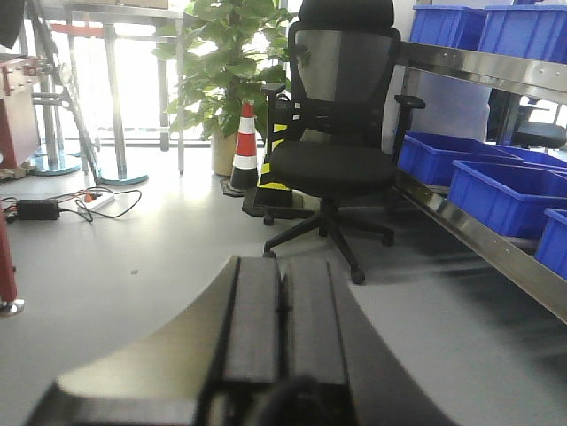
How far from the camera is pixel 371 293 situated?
1663 millimetres

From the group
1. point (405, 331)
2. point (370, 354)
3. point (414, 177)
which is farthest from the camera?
point (414, 177)

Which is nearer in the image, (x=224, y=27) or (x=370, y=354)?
(x=370, y=354)

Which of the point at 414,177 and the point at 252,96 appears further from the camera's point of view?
the point at 252,96

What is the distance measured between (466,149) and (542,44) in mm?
939

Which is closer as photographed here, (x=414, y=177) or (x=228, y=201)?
(x=414, y=177)

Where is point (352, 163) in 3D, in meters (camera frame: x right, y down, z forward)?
(0.301, -0.107, 1.694)

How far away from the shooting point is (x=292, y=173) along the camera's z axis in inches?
62.92

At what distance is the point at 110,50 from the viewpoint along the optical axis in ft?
7.681

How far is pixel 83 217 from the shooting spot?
2131mm

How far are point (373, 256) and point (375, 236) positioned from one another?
201mm

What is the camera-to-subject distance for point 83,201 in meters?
2.229

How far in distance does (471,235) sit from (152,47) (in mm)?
2201

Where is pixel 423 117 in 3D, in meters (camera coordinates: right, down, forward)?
(0.778, -0.384, 2.288)

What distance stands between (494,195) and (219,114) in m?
1.627

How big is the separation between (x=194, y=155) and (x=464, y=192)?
2034 mm

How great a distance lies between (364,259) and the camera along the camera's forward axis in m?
1.896

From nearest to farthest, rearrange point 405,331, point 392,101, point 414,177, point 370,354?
point 370,354 → point 405,331 → point 414,177 → point 392,101

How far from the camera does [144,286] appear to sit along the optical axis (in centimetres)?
162.1

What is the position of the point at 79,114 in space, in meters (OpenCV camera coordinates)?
(-0.936, -0.370, 2.105)

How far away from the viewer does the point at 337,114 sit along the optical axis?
197.6cm

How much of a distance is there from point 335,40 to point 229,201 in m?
1.007

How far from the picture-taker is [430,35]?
173.2cm
